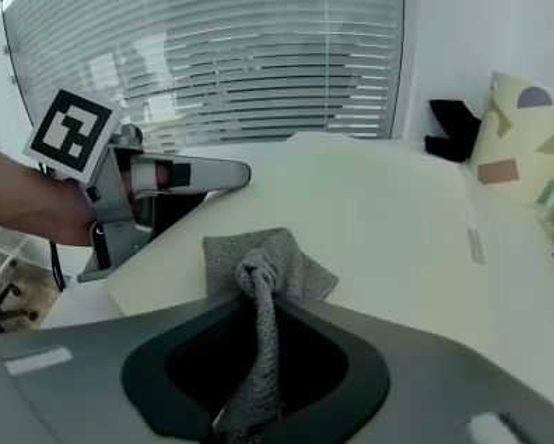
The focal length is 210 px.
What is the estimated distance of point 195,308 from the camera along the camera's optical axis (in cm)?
8.8

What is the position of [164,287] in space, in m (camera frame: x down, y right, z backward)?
(0.044, -0.072, -0.124)

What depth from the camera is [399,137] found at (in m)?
0.425

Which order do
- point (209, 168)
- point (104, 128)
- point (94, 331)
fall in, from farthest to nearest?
point (209, 168), point (104, 128), point (94, 331)

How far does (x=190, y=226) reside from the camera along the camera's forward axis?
0.165 meters

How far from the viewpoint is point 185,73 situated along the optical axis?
0.379 metres

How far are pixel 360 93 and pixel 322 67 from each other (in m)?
0.103

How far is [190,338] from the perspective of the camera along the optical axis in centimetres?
6.7

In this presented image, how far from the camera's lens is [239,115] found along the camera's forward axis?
0.450 meters

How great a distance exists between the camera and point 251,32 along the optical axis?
326 millimetres

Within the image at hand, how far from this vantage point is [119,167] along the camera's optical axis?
137 millimetres

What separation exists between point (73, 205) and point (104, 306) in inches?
4.08

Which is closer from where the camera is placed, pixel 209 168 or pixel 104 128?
pixel 104 128

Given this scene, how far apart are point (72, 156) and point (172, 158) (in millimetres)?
76

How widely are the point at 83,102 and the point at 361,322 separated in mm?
208

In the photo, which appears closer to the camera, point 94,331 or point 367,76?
point 94,331

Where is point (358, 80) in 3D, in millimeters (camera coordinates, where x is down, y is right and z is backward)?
(-303, 184, -383)

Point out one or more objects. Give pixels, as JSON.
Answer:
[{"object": "grey cloth", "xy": [290, 261]}]
